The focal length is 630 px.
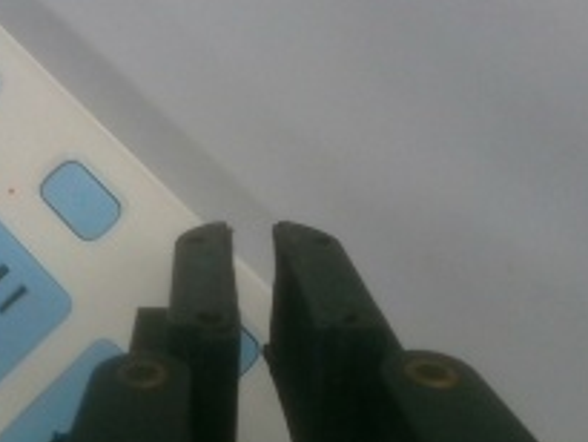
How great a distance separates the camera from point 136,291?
0.13 metres

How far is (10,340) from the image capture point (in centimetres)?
12.3

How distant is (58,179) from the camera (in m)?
0.13

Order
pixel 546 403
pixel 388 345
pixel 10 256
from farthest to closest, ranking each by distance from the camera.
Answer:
pixel 546 403 → pixel 10 256 → pixel 388 345

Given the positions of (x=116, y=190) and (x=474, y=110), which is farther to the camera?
(x=474, y=110)

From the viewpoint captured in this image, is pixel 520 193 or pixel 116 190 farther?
pixel 520 193

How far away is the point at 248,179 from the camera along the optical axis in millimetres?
168

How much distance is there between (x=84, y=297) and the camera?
0.416 ft

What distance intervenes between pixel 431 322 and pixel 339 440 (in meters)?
0.09

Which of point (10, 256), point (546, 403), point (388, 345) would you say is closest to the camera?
point (388, 345)

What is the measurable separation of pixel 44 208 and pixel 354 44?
0.10 metres

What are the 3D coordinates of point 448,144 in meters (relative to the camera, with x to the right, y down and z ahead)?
(0.041, -0.020, 0.177)

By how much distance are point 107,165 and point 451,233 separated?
91 mm

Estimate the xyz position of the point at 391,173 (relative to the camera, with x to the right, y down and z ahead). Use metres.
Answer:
(0.025, -0.013, 0.173)

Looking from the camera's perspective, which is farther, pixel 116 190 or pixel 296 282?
pixel 116 190

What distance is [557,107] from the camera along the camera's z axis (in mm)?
184

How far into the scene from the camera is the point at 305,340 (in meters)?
0.08

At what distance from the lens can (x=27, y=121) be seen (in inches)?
5.27

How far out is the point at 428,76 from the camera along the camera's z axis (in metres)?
0.18

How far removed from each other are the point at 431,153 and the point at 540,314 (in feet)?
0.16

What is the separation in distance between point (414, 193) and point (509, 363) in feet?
0.16

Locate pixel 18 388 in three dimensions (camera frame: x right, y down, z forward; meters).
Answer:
(-0.057, 0.035, 0.121)

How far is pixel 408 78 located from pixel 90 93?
0.289ft
